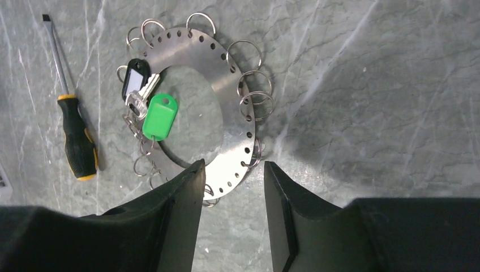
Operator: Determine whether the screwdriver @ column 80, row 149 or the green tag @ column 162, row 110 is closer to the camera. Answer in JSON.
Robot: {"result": "green tag"}
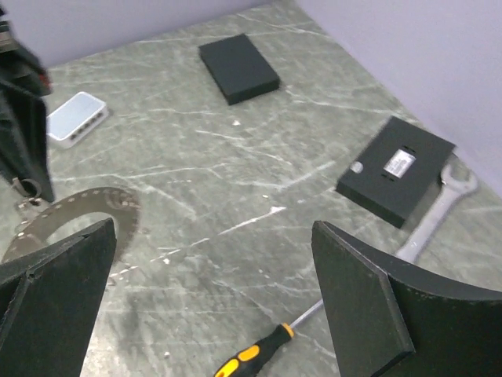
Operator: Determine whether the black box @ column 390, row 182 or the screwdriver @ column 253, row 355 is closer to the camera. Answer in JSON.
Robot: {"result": "screwdriver"}
